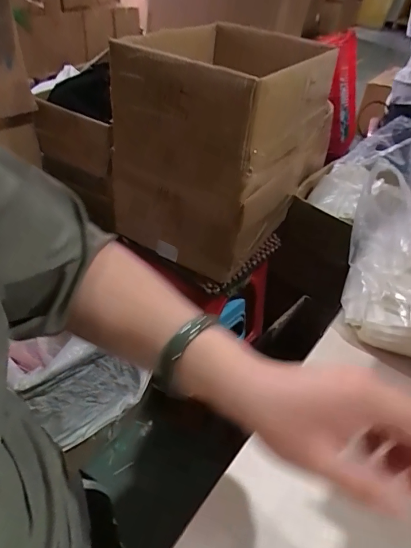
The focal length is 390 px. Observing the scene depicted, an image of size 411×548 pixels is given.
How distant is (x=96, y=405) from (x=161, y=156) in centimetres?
53.4

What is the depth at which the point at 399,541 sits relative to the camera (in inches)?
13.75

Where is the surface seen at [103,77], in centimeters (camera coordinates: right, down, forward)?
(-26.2, -50.3, 100.0)

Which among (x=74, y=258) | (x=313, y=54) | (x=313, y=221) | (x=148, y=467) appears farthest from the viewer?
(x=148, y=467)

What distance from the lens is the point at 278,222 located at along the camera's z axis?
0.92 meters

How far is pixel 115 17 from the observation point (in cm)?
238.4

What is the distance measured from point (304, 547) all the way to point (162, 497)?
0.72 m

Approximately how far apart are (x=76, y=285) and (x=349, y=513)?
1.063 ft

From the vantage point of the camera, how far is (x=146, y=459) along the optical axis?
40.02 inches

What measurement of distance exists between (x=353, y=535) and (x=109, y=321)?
0.29m

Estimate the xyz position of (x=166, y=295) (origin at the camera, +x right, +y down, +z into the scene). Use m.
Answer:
(-0.033, 0.019, 0.336)

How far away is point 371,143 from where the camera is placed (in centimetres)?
108.6

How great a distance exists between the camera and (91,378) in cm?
76.7

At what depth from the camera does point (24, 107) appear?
0.81 metres

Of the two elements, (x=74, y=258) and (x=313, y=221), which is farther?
(x=313, y=221)

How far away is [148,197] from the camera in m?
0.82

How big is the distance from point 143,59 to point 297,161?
365 millimetres

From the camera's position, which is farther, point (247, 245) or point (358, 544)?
point (247, 245)

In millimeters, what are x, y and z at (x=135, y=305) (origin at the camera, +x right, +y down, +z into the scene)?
(-59, 27, 330)

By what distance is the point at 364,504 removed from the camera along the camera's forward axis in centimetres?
22.8

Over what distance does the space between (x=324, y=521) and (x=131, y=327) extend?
254 mm

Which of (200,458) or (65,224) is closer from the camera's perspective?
(65,224)

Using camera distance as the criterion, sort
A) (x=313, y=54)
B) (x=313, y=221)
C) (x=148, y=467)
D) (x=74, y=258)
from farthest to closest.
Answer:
1. (x=148, y=467)
2. (x=313, y=221)
3. (x=313, y=54)
4. (x=74, y=258)
